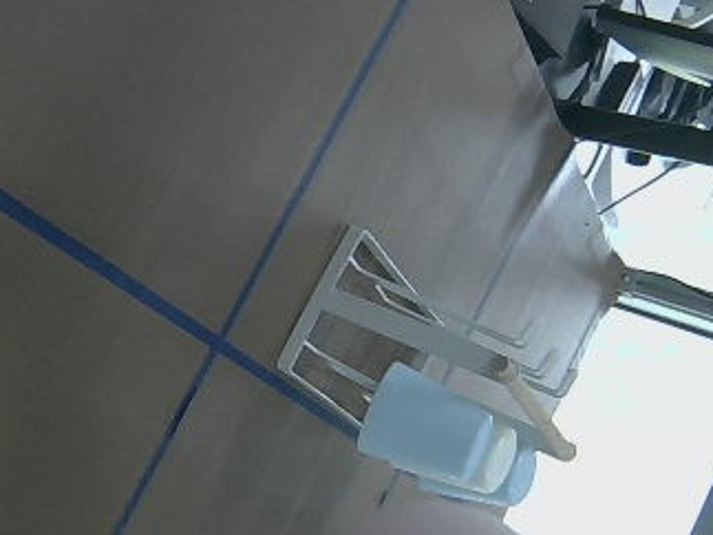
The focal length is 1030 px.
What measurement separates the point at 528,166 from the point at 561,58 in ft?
0.549

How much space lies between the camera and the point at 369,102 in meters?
0.801

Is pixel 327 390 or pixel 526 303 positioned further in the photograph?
pixel 526 303

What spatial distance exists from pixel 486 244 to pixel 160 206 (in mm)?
506

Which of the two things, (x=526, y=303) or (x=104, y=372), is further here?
(x=526, y=303)

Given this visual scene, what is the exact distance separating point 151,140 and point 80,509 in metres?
0.247

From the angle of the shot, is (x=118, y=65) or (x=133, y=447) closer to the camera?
(x=118, y=65)

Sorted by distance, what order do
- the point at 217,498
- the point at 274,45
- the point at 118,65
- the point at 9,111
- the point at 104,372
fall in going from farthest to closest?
the point at 217,498, the point at 274,45, the point at 104,372, the point at 118,65, the point at 9,111

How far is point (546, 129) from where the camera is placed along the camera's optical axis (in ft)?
3.620

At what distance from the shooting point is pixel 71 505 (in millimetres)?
648

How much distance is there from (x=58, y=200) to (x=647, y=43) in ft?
2.311

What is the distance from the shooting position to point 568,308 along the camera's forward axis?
1.350 metres

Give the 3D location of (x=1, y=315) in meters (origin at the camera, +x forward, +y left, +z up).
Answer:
(0.549, 0.196, -0.026)

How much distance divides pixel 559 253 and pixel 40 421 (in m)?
0.788

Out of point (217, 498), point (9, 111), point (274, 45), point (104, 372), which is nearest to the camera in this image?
point (9, 111)

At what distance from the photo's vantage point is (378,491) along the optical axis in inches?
41.02

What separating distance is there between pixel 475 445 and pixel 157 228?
0.288 metres

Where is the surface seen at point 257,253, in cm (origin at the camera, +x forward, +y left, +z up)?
(73.7, 7.1, 1.0)

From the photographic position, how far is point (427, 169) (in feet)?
2.996

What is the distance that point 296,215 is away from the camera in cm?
76.6

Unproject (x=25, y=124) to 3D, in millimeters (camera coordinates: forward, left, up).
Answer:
(525, 173, 75)

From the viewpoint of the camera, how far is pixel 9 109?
1.685 feet

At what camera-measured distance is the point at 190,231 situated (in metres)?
0.667
